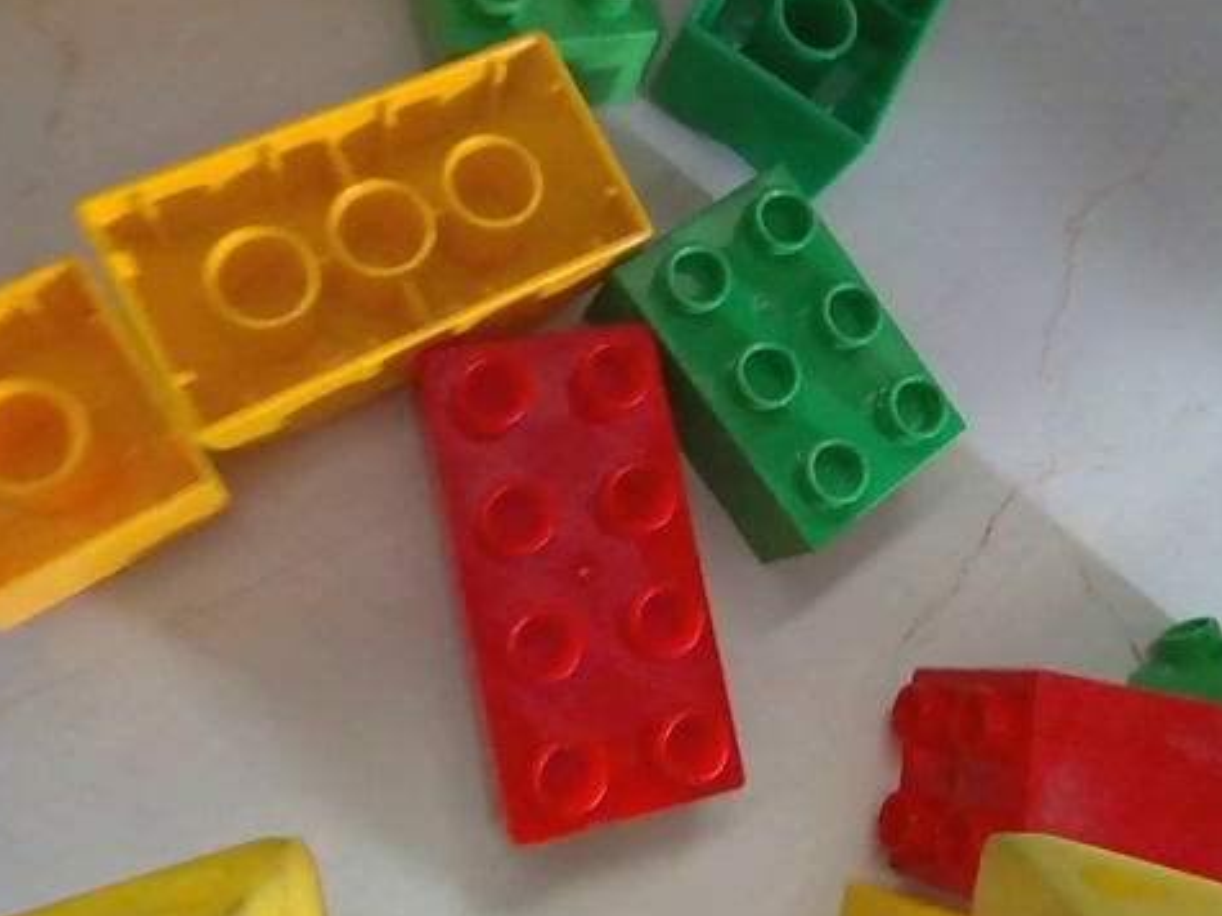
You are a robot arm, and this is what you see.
(1) If you're looking at the yellow brick at (16, 448) in the image and want to look at the red two-by-four brick at (569, 526) next, which way do you shift your gaze, left or right?
Solution: Right.
(2) Which edge of the image, right or left, should be trimmed inward to remove the yellow brick at (16, 448) while keeping the red two-by-four brick at (569, 526)?
Solution: Left.
